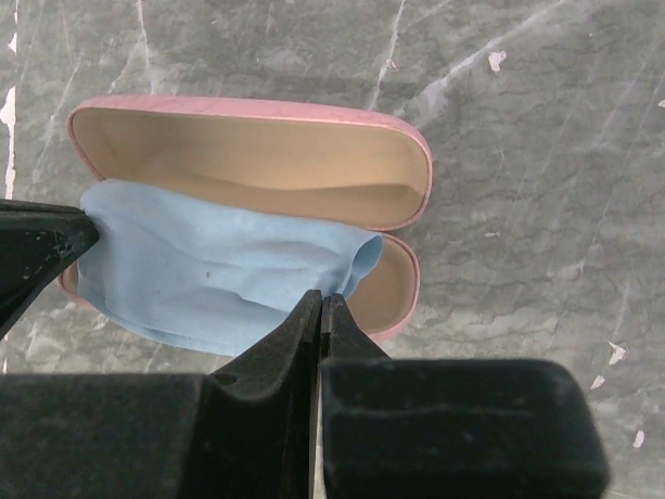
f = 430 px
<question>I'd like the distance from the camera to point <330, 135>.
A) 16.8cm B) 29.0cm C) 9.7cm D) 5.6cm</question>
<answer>A) 16.8cm</answer>
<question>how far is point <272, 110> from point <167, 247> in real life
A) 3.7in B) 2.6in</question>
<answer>B) 2.6in</answer>
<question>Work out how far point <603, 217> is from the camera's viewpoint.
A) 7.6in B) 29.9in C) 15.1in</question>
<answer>A) 7.6in</answer>
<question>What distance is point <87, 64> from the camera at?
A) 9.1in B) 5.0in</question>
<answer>A) 9.1in</answer>
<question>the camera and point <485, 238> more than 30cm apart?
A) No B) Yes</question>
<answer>A) No</answer>
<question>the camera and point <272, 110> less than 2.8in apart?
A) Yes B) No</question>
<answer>B) No</answer>
